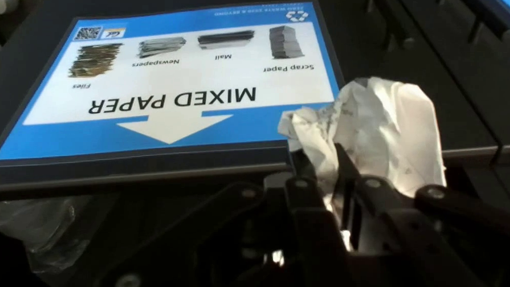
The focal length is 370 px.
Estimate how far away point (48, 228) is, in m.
0.38
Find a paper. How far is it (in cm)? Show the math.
Pixel: (379, 120)
Opposite edges: (305, 154), (437, 128)
Apparent size = √((437 − 305)² + (154 − 128)²) = 135 px
True size ≈ 5.7 cm
Distance = focal length × true size / apparent size = 370 × 5.7 / 135 = 15.6 cm
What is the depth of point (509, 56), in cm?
32.9
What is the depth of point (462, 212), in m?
0.11
